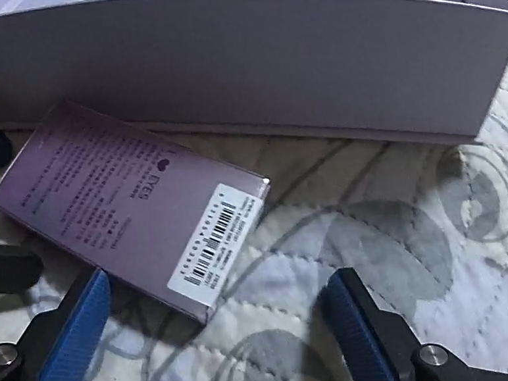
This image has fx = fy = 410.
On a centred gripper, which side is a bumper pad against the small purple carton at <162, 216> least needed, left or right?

right

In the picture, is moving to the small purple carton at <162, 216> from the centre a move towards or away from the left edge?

towards

